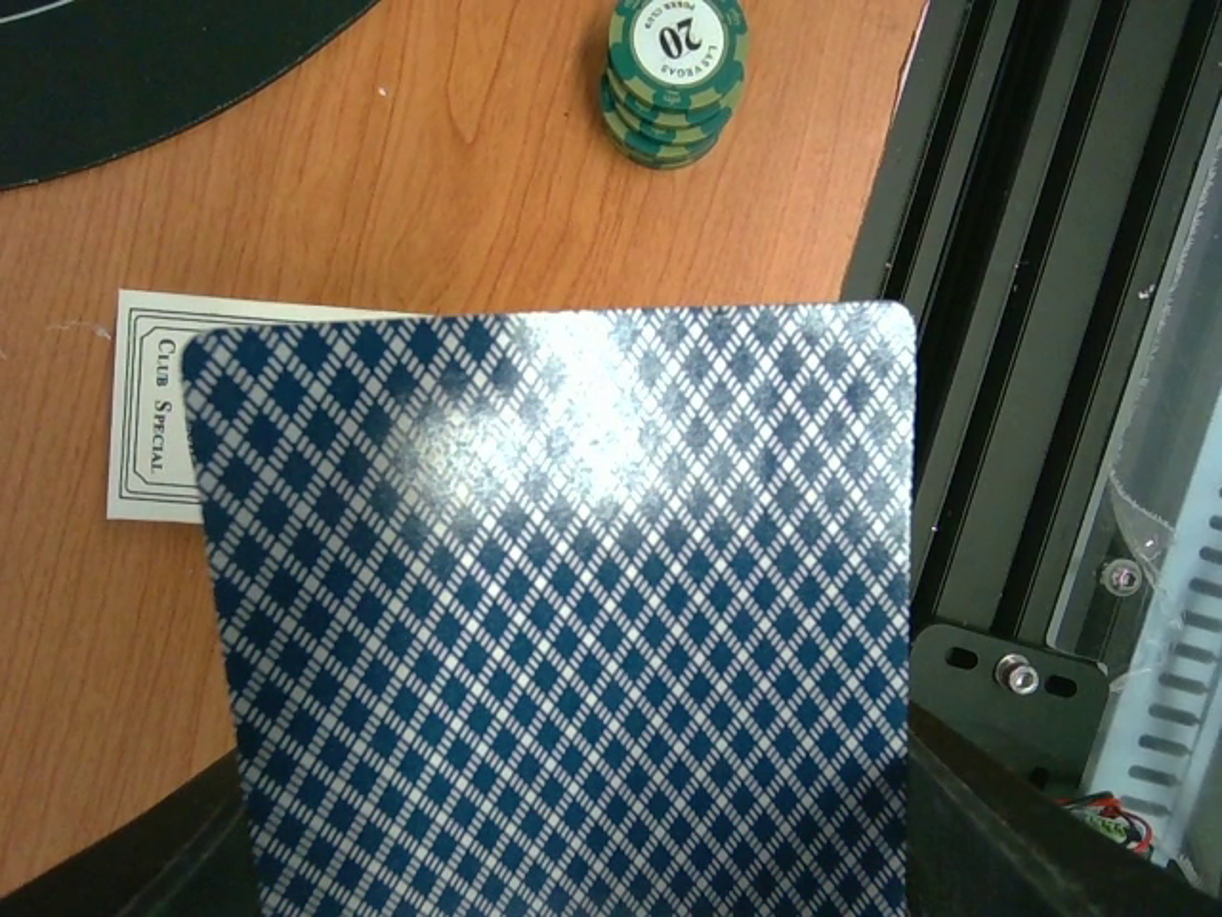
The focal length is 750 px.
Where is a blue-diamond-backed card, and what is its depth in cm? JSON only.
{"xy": [562, 574], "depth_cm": 6.5}
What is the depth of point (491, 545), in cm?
6.4
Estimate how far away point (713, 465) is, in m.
0.07
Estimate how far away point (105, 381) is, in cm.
22.5
